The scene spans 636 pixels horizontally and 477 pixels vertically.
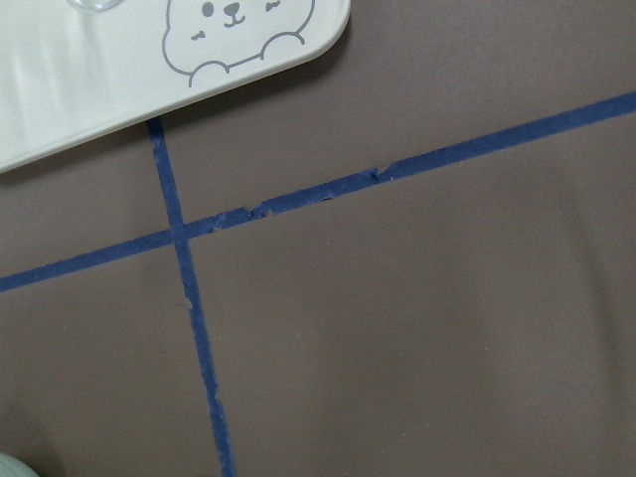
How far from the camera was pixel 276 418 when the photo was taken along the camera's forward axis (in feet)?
0.898

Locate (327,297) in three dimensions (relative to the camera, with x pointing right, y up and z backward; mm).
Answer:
(5, -35, -268)

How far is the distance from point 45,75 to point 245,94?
153mm

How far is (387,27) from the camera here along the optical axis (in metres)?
0.264

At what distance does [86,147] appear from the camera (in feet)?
1.025

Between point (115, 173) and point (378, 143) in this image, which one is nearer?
point (378, 143)

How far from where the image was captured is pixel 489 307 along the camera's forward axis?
9.69 inches

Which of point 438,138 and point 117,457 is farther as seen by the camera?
point 117,457

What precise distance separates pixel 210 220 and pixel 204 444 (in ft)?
0.458

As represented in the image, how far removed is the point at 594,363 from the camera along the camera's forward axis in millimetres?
233

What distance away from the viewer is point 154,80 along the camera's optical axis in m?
0.298

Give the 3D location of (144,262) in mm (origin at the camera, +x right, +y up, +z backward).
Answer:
(-114, -17, -299)

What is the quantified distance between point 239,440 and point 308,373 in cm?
6.1

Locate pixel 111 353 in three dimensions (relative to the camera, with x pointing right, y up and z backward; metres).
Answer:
(-0.137, -0.077, -0.303)

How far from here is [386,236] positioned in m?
0.261

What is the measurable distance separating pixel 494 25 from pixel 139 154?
22.8cm

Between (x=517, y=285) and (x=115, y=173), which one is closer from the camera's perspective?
(x=517, y=285)

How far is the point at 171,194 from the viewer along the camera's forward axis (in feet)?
0.969

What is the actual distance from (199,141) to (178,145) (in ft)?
0.049

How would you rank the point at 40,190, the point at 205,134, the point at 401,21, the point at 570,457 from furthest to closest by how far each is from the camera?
the point at 40,190
the point at 205,134
the point at 401,21
the point at 570,457

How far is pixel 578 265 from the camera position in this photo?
0.774 ft

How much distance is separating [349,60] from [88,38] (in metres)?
0.183

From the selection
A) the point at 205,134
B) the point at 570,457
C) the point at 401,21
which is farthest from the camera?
the point at 205,134
